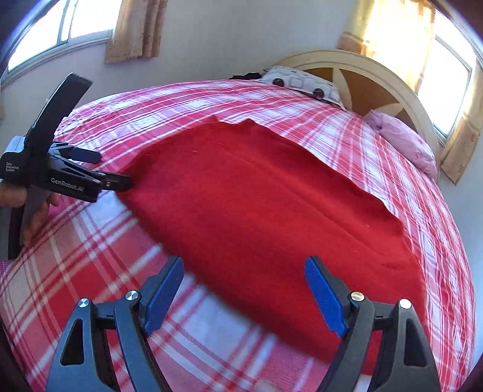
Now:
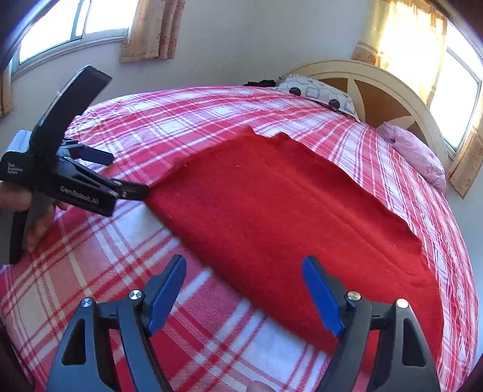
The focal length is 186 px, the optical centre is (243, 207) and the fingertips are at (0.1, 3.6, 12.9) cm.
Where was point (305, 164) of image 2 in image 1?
[268, 147]
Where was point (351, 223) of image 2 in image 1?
[313, 203]
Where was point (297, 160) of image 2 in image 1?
[260, 144]
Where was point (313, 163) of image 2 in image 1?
[277, 146]
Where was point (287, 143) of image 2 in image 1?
[252, 129]
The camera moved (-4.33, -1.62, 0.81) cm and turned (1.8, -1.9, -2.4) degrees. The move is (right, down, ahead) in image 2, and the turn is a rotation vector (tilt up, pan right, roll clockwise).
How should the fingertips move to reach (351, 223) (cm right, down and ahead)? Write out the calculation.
In image 1: (313, 203)
Lens distortion: too large to triangulate
Depth by eye: about 20.9 cm
Right of the camera: about 13.8 cm
Down from the camera: about 2.1 cm
Offset = (right, down, depth) - fingertips = (13.8, 2.1, 20.9) - (0.1, 3.6, 12.9) = (13.7, -1.5, 8.0) cm
Would the fingertips close on that exact spot? no
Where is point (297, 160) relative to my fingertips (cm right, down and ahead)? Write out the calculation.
In image 1: (260, 144)
Lens distortion: too large to triangulate
Depth by eye: about 27.9 cm
Right of the camera: about 8.5 cm
Down from the camera: about -7.4 cm
Offset = (right, down, depth) - fingertips = (8.5, -7.4, 27.9) - (0.1, 3.6, 12.9) = (8.4, -11.0, 15.0) cm
Would the fingertips close on that exact spot? no
